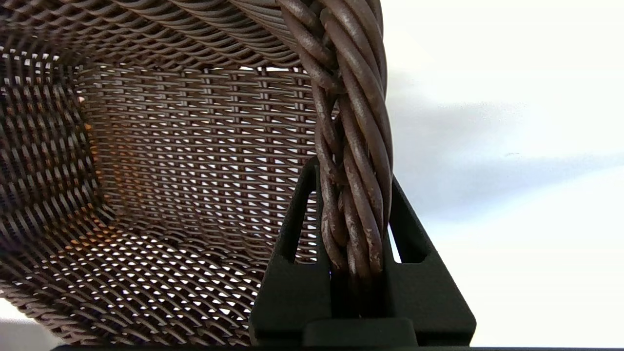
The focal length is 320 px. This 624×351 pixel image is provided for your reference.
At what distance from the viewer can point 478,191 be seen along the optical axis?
306 millimetres

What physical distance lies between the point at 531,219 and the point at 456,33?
0.608ft

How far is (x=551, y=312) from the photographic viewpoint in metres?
0.30

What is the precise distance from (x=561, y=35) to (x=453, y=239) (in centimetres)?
20.1

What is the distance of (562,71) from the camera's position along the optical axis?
0.26 metres

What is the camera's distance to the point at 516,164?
0.942ft

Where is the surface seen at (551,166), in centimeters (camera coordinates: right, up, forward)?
(21.1, 0.8, 27.7)

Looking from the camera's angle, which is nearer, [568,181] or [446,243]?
[568,181]

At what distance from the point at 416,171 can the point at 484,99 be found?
91 millimetres

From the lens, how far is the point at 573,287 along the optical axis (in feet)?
0.96

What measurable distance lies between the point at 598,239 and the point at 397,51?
247 millimetres

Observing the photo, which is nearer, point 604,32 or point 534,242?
point 604,32

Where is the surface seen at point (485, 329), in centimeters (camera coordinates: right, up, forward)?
(18.5, -16.4, 33.4)

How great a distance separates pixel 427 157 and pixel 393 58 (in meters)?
0.10

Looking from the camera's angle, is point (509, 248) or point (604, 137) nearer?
point (604, 137)

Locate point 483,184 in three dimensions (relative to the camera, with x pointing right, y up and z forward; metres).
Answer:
(0.165, -0.008, 0.303)

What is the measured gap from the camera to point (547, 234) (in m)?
0.29

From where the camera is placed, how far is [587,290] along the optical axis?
11.38 inches

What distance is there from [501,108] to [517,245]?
0.437 feet

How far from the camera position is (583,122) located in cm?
26.0

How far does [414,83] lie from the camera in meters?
0.30
